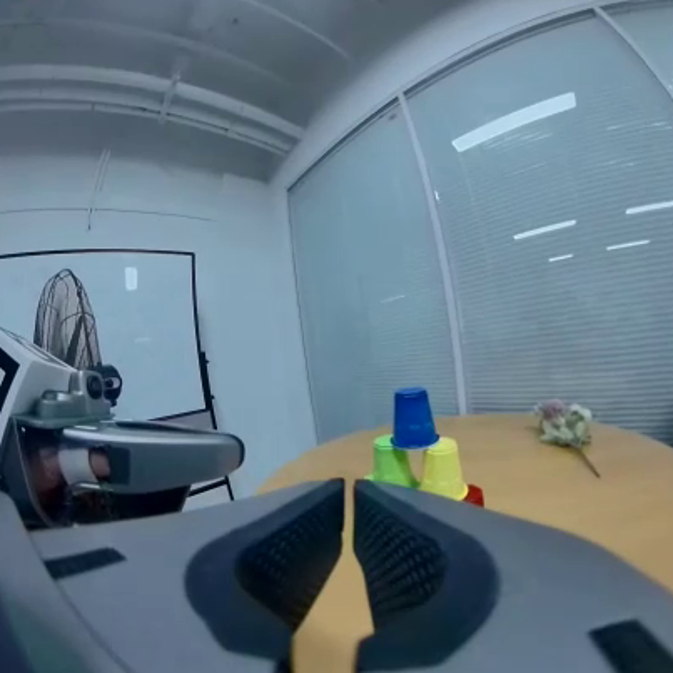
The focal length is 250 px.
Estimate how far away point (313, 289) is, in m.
1.640
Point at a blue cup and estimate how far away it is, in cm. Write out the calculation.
Pixel: (413, 419)
Edges: (415, 388), (415, 450)
Size in pixels = 450 - 388 = 62 px
Physical size ≈ 8.7 cm
Depth = focal length × physical size / size in pixels = 250 × 8.7 / 62 = 35.1 cm
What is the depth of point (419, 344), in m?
1.132
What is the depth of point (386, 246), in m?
1.209
